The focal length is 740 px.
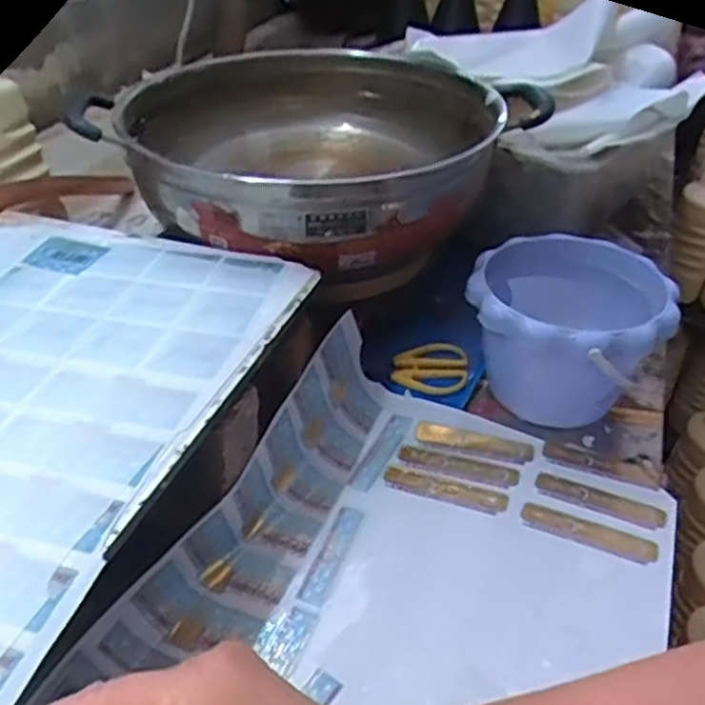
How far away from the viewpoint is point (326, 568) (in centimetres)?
50.0

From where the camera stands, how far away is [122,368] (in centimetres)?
45.8

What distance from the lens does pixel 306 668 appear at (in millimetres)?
442

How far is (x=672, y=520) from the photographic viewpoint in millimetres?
524

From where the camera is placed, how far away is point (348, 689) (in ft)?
1.418

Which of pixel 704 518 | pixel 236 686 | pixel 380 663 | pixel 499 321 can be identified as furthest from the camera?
pixel 704 518

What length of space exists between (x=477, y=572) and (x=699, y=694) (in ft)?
0.650

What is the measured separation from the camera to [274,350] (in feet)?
1.586

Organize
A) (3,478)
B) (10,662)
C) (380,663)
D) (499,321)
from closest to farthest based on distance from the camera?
(10,662) → (3,478) → (380,663) → (499,321)

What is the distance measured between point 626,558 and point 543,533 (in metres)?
0.056

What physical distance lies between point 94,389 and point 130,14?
91.5 centimetres

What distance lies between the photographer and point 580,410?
23.65 inches

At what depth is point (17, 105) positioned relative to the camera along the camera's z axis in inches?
25.75

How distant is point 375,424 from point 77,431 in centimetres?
25.7

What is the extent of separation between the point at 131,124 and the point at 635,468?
0.514m

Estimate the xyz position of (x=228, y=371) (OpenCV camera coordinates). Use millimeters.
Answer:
(-75, 11, 450)

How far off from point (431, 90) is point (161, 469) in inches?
19.50

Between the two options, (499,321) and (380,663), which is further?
(499,321)

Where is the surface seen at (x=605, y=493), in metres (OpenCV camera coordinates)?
(0.188, 0.105, 0.551)

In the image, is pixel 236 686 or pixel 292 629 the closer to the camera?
pixel 236 686

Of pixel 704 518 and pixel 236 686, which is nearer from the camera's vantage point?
pixel 236 686

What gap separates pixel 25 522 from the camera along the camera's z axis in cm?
36.3

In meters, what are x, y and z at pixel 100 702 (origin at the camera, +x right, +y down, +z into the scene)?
(-0.086, 0.119, 0.252)
